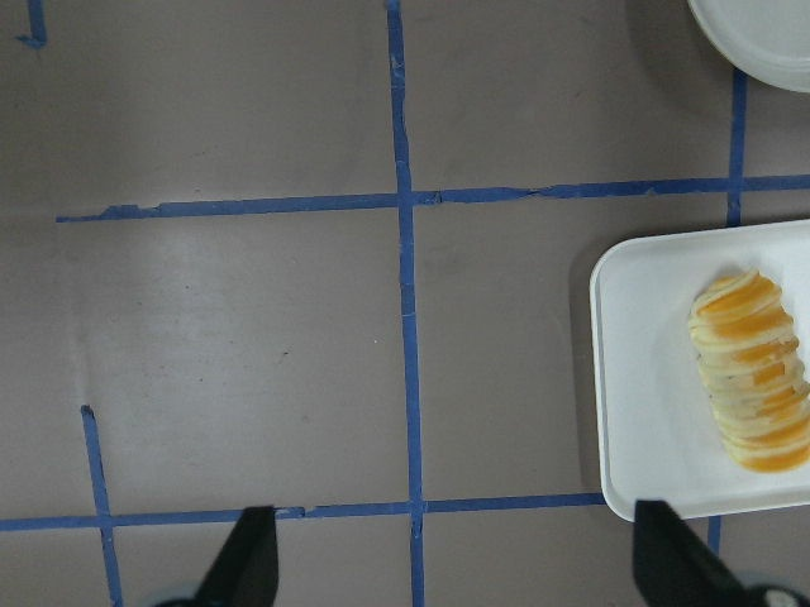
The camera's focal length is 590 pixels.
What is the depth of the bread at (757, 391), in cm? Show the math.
Real size ≈ 14.4 cm
Opposite edges: (729, 277), (777, 470)
Size in pixels = √((777 − 729)² + (470 − 277)²) = 199 px
Distance from the camera = focal length × real size / size in pixels = 590 × 14.4 / 199 = 42.7 cm
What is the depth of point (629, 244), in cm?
42.3
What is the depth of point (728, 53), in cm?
38.5
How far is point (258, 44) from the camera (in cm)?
39.6
